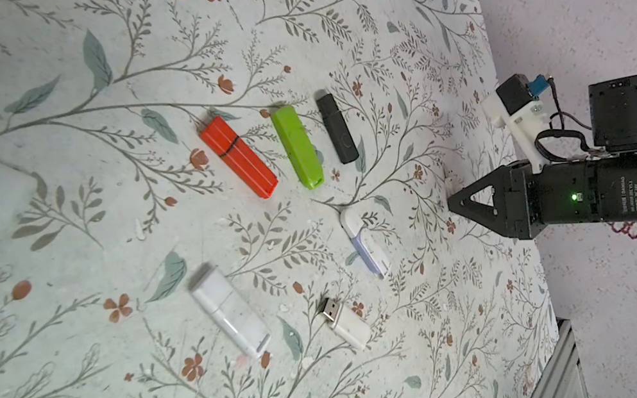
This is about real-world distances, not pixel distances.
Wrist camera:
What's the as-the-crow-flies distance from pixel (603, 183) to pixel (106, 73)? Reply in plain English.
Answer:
The distance of pixel (603, 183) from pixel (106, 73) is about 36.3 centimetres.
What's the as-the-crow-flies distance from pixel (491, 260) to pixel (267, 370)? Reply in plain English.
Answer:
The distance of pixel (491, 260) from pixel (267, 370) is about 34.2 centimetres.
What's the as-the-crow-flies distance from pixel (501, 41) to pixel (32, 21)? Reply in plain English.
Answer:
The distance of pixel (501, 41) from pixel (32, 21) is about 67.1 centimetres.
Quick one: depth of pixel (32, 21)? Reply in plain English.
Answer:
Pixel (32, 21) appears at a camera distance of 22.8 centimetres.
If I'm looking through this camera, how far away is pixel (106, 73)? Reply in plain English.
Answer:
From the lens, pixel (106, 73) is about 24.5 centimetres away.
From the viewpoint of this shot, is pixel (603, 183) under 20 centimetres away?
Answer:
No
